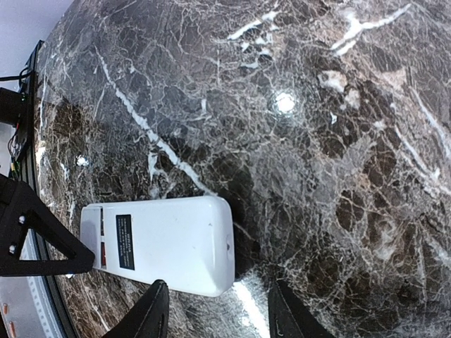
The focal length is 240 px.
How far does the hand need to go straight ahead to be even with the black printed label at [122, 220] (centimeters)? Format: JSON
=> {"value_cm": 6.0}
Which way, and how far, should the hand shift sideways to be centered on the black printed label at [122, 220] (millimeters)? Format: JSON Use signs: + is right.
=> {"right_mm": -65}
